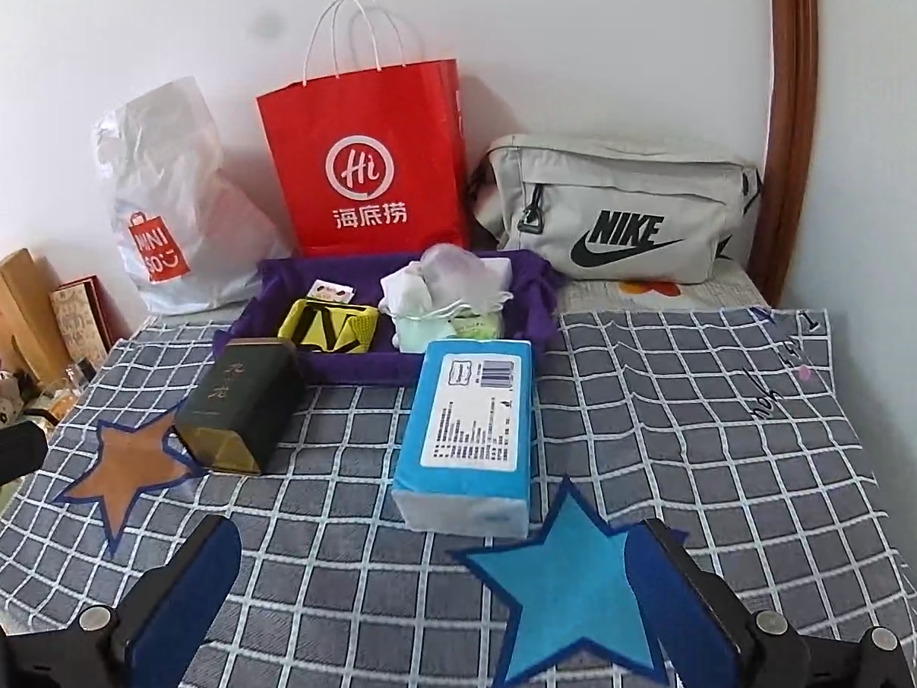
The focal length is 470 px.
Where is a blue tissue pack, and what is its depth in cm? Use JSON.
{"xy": [463, 461], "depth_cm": 30.6}
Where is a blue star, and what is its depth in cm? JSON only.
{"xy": [569, 595], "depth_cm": 27.6}
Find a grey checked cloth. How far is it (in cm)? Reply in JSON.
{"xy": [354, 647], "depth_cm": 27.1}
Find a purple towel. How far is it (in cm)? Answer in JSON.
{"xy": [286, 280], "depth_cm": 58.6}
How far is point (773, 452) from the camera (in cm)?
32.9
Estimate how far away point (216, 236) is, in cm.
52.1
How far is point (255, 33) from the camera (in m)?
0.49
